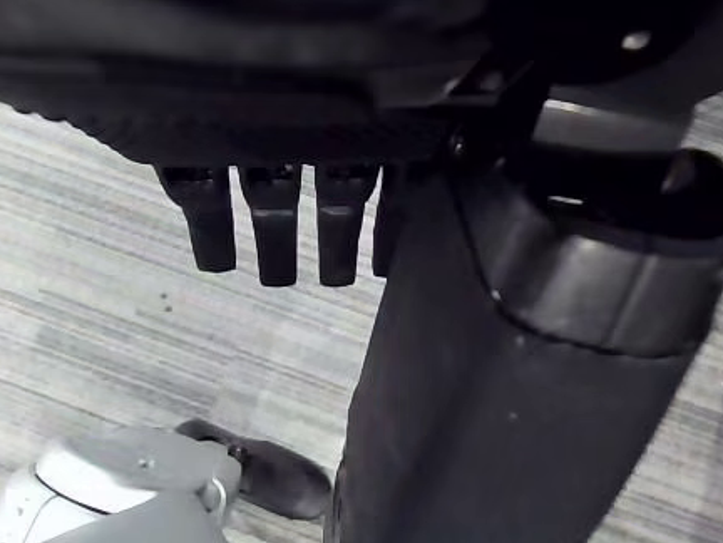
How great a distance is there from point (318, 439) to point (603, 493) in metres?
0.553

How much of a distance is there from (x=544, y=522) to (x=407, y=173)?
0.170 feet

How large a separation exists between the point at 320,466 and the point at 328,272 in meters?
0.474

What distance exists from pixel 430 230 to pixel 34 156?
751 millimetres

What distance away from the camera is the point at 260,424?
1.919 ft

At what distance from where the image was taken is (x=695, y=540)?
22.67 inches

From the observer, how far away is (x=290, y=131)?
0.073 m

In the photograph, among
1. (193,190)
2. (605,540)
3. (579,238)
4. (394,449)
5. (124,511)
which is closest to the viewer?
(579,238)

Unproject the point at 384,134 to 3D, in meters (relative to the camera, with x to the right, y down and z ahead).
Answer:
(0.003, -0.017, 0.066)

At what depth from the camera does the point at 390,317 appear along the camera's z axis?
2.92 inches

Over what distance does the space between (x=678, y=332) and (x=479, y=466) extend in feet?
0.091

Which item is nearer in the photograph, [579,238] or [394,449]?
[579,238]

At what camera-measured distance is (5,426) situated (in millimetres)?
578

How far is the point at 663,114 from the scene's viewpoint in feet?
0.184

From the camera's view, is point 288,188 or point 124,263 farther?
point 124,263

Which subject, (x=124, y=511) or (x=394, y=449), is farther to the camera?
(x=124, y=511)

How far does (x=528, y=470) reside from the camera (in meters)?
0.062

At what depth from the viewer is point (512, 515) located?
0.219ft

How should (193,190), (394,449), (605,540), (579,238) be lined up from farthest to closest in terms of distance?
(605,540) → (193,190) → (394,449) → (579,238)

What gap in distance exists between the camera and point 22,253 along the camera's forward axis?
63.1 centimetres

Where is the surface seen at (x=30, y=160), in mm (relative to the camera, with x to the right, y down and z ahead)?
(-426, -142, 662)

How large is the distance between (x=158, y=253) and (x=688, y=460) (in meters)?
0.684

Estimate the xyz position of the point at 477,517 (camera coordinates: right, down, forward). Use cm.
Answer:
(1.6, 3.4, 6.9)
